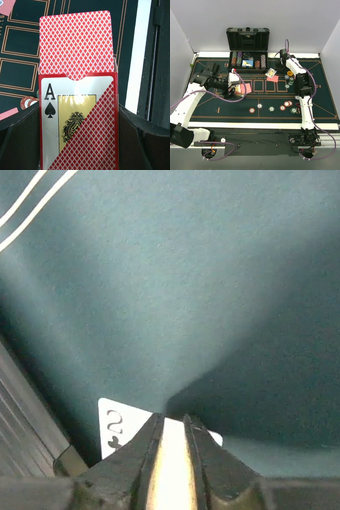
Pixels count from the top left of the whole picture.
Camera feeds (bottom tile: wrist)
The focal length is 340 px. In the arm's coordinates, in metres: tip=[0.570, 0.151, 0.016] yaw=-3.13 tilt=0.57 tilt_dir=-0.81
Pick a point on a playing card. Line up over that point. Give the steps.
Playing card: pixel (116, 424)
Spot straight below the gripper: (176, 417)
Error right in the picture ≈ -0.033 m
Error up in the picture ≈ -0.014 m
Picture right, in the arm's axes = (cos(yaw), sin(yaw)) = (cos(-3.13), sin(-3.13)) = (-1.000, -0.012)
Picture up, in the arm's axes = (-sin(yaw), cos(yaw)) = (0.012, -1.000)
Move = error right × picture right + error up × picture up = -0.033 × (-1.000, -0.012) + (-0.014) × (0.012, -1.000) = (0.033, 0.014) m
Goal = tip + move = (0.570, 0.151) + (0.033, 0.014) = (0.603, 0.165) m
Length of the move = √(0.033² + 0.014²) = 0.036 m
Lined up already (within 0.02 m)? 0.036 ≥ 0.02, so no
